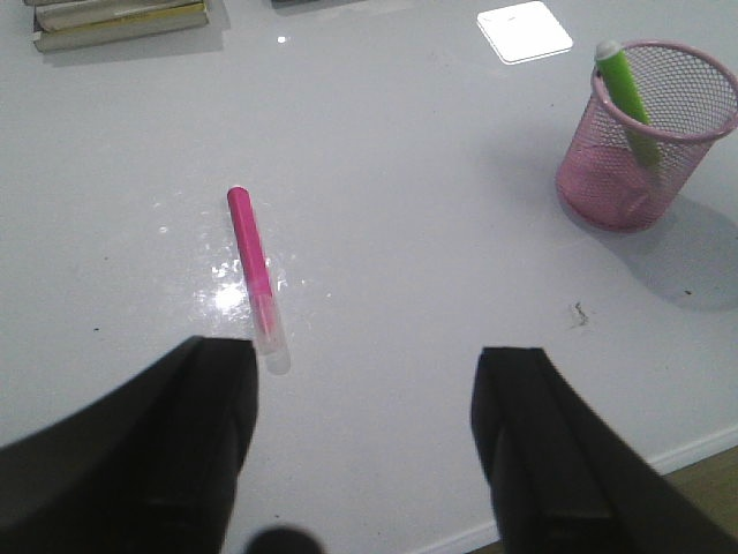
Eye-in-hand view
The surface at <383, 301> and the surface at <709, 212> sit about 251 millimeters from each other.
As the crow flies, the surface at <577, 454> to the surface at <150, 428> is 63 millimeters.
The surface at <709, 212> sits 418 millimeters from the camera.
